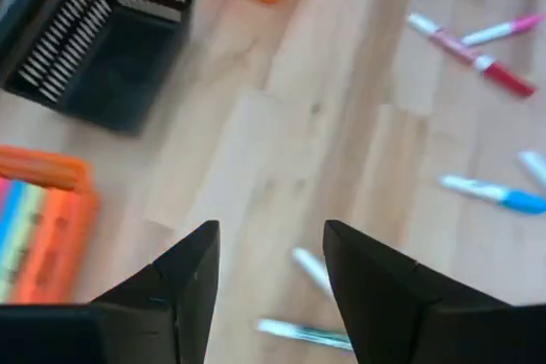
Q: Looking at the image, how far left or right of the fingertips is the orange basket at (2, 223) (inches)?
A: left: 7.8
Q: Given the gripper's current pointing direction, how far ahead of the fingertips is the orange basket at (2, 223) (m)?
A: 0.136
